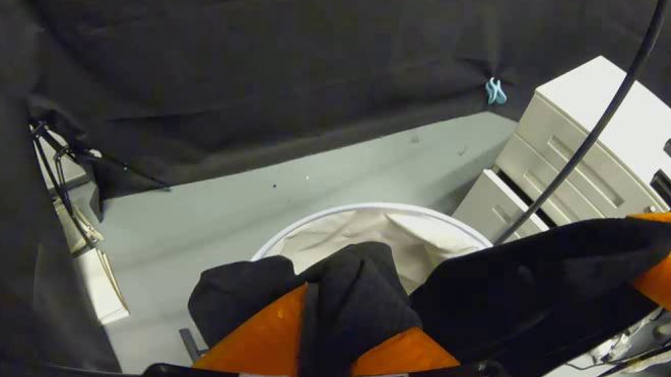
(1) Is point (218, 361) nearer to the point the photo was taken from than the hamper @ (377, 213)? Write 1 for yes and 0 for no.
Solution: 1
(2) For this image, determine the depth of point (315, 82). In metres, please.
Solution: Close to 0.838 m.
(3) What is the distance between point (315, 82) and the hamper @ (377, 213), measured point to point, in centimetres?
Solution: Looks like 49.2 cm.
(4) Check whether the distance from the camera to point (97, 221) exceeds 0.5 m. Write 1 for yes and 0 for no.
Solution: 1
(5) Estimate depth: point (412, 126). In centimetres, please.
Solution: That's 113.5 cm.
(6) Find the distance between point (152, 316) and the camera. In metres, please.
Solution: 0.701 m or so.
